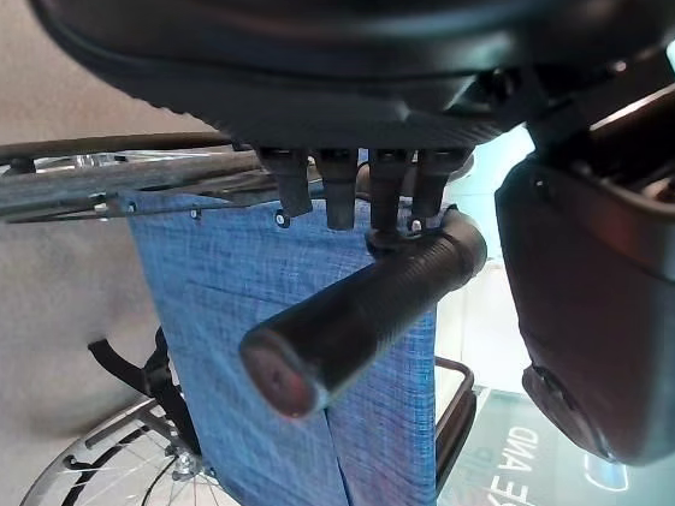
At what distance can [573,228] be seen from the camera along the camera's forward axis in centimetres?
5.6

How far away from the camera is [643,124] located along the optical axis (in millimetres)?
49

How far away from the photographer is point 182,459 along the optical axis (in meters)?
0.658

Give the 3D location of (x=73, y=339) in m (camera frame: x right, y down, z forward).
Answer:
(-0.467, 0.156, 0.696)

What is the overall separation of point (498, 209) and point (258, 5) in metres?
0.056

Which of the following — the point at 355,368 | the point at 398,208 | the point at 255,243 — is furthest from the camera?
the point at 255,243

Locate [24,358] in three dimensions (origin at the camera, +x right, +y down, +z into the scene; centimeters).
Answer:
(-51.2, 17.5, 64.4)

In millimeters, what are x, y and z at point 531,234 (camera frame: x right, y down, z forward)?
(36, -3, 64)

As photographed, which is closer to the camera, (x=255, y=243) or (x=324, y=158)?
(x=324, y=158)

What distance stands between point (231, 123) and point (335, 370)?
2.65 inches

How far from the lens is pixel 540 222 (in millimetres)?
61

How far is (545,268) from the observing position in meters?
0.064

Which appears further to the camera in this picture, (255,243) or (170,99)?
(255,243)

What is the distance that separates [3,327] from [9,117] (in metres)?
0.321

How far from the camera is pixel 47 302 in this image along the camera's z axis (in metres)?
0.664

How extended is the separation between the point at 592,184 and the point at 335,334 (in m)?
0.075

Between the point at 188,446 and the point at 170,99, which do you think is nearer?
the point at 170,99

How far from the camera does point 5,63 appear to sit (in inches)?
22.43

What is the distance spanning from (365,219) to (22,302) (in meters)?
0.677

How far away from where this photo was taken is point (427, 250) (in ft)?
0.491

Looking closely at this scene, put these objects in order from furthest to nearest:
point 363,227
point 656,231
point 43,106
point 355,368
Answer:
point 43,106 > point 363,227 > point 355,368 > point 656,231

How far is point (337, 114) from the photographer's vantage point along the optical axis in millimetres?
63

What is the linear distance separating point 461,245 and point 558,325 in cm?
9.3
